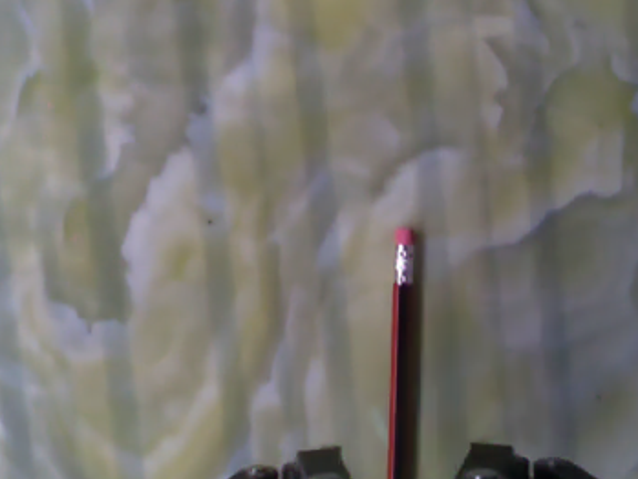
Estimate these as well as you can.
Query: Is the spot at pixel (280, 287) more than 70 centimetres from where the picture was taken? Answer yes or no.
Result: no
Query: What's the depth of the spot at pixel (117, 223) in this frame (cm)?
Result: approximately 31.0 centimetres
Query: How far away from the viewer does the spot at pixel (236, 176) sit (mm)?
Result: approximately 303 millimetres
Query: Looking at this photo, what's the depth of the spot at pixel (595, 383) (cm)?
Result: approximately 29.2 centimetres
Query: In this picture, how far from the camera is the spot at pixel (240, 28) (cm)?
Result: approximately 29.9 centimetres
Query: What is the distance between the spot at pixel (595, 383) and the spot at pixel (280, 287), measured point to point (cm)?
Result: approximately 12.0 centimetres
